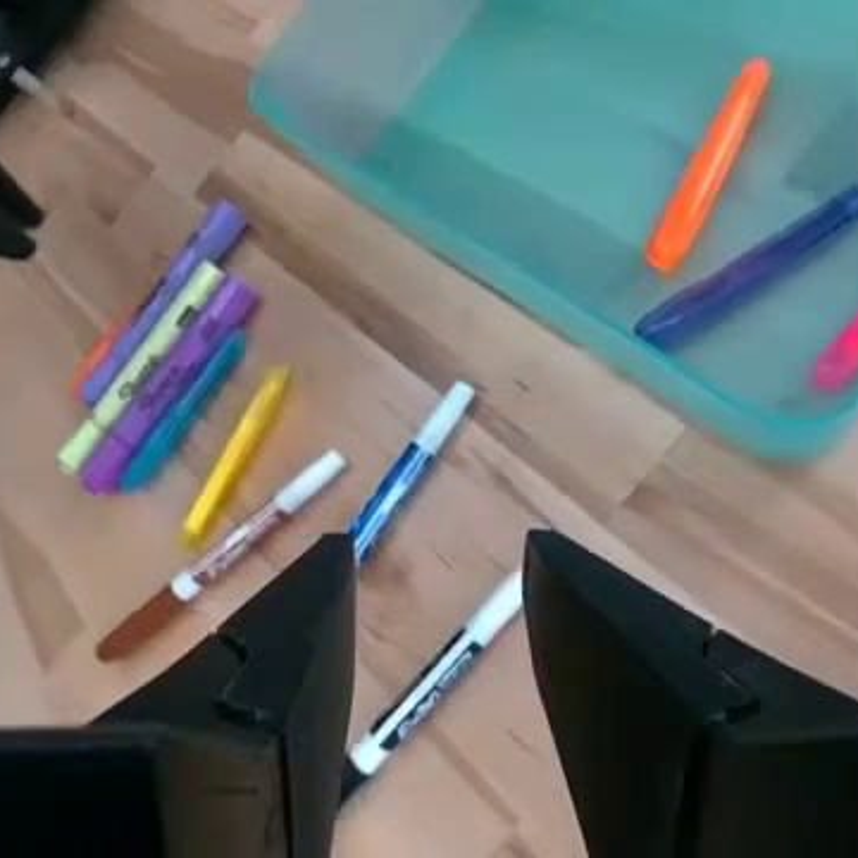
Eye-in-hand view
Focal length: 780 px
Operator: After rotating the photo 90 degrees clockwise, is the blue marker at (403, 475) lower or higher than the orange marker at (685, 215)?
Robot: higher
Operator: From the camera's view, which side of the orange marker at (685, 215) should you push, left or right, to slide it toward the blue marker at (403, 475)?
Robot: right
